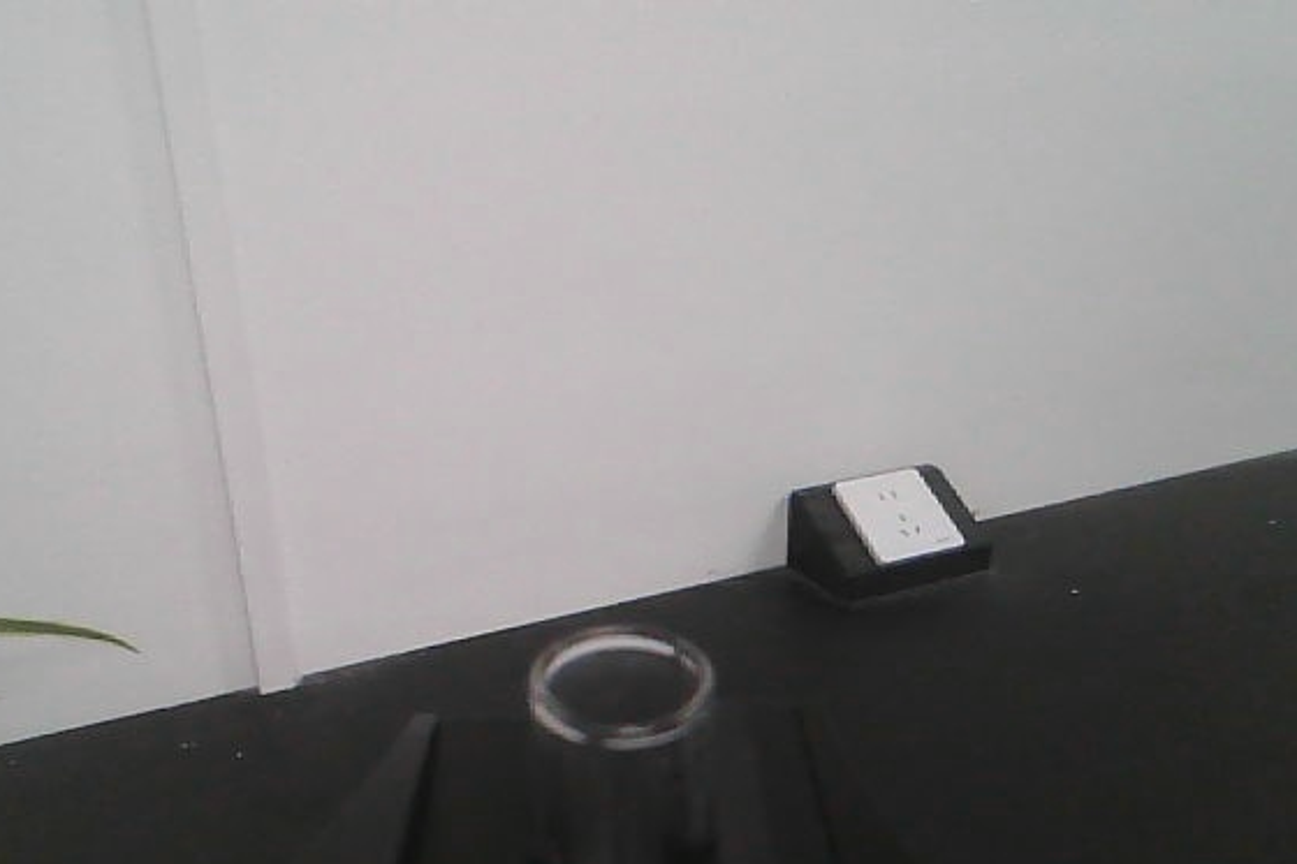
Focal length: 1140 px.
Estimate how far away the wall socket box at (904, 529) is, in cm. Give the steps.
True size: about 15.8 cm
Edges: (788, 554), (970, 515)
Apparent size = sqrt((970 - 788)^2 + (554 - 515)^2) = 186 px
Distance = focal length * true size / apparent size = 1140 * 15.8 / 186 = 96.8 cm
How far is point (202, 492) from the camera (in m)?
0.765
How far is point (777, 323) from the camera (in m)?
0.915
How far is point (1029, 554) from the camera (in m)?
0.995
